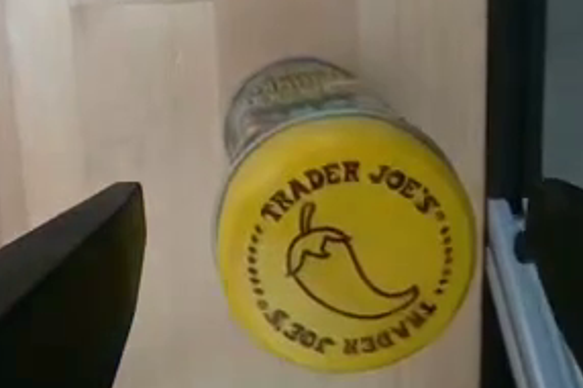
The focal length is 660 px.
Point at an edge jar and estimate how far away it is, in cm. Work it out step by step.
Location: (343, 264)
Endpoints: (217, 214), (473, 214)
Size in pixels = 473 - 217 = 256 px
Physical size ~ 4.6 cm
Distance = focal length * physical size / size in pixels = 660 * 4.6 / 256 = 11.9 cm
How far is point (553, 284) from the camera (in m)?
0.094
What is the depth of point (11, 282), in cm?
6.9
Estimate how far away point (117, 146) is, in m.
0.222
